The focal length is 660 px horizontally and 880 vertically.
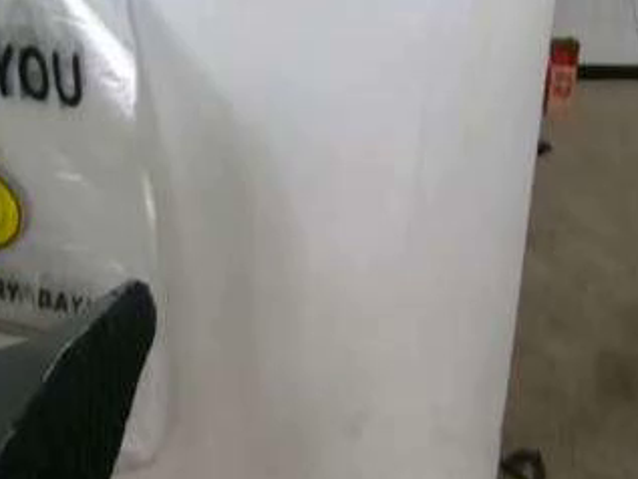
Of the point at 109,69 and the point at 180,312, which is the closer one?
the point at 109,69

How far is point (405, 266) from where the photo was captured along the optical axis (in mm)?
651

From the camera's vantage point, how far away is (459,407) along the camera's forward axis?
2.330ft

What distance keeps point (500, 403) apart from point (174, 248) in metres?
0.379

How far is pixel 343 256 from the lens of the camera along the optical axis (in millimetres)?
636

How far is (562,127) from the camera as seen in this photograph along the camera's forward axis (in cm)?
235.8

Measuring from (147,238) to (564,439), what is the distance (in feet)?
2.350

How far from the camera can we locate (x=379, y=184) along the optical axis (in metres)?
0.622

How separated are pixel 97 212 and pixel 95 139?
4.4 cm

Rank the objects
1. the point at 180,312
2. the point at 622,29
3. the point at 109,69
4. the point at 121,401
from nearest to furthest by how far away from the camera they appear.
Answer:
the point at 121,401 → the point at 109,69 → the point at 180,312 → the point at 622,29

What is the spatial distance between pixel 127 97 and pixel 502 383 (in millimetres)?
455

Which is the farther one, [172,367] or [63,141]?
[172,367]

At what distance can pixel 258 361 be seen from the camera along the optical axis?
65.1 centimetres

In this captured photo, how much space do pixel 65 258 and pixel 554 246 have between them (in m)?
1.261

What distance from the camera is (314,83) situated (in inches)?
23.09

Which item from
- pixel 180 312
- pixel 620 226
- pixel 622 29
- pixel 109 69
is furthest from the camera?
pixel 622 29

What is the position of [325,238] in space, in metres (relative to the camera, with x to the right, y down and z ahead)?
(0.007, 0.000, 0.627)

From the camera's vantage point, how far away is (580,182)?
191.8 cm

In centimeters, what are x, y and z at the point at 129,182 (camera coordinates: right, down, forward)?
(-14.1, -3.2, 50.3)

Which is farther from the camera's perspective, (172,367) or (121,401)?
(172,367)

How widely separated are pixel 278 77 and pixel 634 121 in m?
2.313

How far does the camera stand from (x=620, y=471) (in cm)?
91.3

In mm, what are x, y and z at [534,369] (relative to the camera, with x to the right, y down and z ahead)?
(379, 171, 1119)
